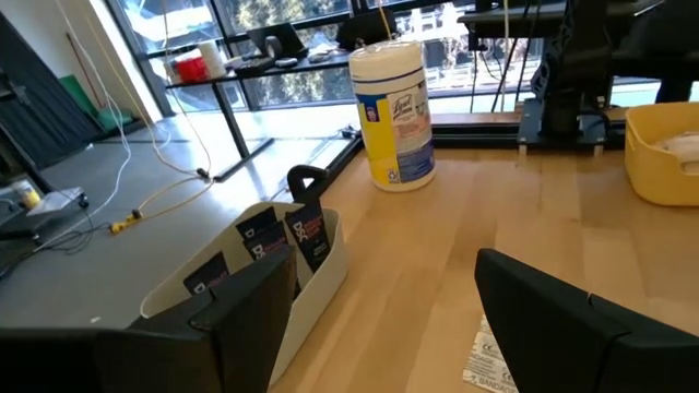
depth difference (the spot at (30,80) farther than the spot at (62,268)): 1.78 m
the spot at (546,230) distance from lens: 0.43 m
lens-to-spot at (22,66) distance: 3.90 m
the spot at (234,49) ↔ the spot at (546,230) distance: 4.19 m
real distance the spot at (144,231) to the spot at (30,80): 3.18 m
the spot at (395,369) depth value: 0.32 m
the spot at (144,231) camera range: 2.34 m
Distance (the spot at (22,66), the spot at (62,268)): 3.18 m
